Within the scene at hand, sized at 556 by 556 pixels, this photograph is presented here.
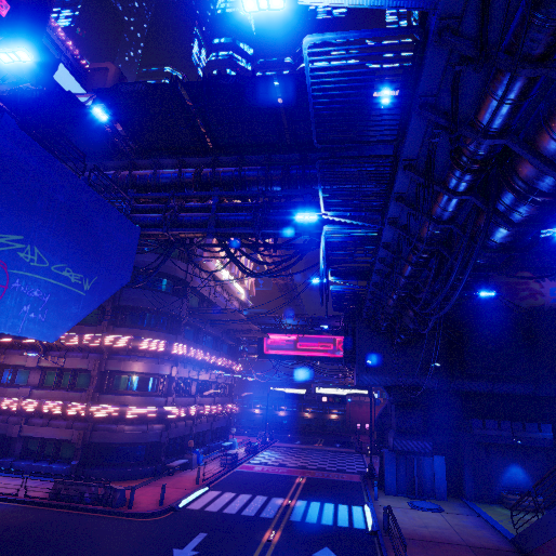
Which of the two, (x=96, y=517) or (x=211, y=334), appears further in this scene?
(x=211, y=334)

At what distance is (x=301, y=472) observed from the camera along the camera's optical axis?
29.1 m

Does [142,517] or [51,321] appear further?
[142,517]

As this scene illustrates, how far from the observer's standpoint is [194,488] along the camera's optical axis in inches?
865

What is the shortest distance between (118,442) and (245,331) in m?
16.6

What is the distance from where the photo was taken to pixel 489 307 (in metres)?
27.5

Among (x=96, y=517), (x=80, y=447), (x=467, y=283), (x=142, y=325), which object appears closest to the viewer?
(x=467, y=283)

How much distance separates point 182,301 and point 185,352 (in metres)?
4.11

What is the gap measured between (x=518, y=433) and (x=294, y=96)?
25.3 meters

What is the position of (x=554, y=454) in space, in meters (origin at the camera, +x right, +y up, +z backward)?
(18.44, -11.80, -21.66)

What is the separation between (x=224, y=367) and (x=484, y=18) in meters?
35.3

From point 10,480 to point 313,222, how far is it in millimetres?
24250

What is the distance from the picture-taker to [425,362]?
2472cm

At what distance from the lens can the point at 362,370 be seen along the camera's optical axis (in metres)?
25.3

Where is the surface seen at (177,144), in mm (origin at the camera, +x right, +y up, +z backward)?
(-5448, 7304, -19709)

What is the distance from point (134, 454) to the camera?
79.4 feet

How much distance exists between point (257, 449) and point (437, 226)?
36.2 metres

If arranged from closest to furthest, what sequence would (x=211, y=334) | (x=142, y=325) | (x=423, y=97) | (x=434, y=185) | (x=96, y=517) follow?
(x=423, y=97), (x=434, y=185), (x=96, y=517), (x=142, y=325), (x=211, y=334)

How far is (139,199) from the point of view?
21.3 metres

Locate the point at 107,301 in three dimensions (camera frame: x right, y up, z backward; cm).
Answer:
(-1247, -178, -2609)

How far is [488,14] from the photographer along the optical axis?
5298 millimetres

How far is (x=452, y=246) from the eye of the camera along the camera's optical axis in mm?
11133

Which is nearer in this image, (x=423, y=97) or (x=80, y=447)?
(x=423, y=97)
